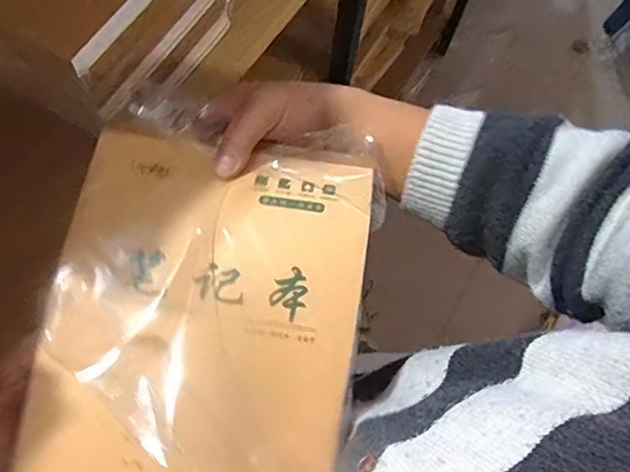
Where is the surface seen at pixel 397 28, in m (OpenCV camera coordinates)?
(0.180, -0.455, 1.201)

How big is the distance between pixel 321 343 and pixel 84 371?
5.45 inches

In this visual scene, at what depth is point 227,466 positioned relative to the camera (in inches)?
11.73

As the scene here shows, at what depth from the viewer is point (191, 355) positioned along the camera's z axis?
298 millimetres

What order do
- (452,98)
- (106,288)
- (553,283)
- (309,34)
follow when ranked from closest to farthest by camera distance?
(106,288), (553,283), (309,34), (452,98)

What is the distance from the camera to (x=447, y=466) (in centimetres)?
23.2

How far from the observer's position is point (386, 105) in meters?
0.38

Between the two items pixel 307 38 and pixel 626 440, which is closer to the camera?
pixel 626 440

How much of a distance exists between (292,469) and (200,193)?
18.3 centimetres

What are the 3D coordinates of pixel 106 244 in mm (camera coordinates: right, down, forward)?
(-127, 5, 311)

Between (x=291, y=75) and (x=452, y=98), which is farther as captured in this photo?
(x=452, y=98)

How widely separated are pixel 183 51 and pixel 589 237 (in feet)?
1.27

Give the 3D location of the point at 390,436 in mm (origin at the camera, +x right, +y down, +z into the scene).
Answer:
(41, 111, 278)

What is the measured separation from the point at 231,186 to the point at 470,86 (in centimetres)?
162.4

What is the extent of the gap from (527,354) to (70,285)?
26.1 cm

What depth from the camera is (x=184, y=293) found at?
307mm

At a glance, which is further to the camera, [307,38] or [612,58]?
[612,58]

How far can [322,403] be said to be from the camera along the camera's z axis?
1.012 ft

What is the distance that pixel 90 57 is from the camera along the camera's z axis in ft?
1.31

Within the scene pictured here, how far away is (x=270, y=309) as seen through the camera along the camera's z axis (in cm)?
31.2

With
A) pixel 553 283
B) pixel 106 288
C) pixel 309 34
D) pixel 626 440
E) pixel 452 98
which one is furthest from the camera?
pixel 452 98

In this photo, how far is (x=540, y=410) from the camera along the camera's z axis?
0.23 meters

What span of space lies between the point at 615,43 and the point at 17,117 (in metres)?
1.83
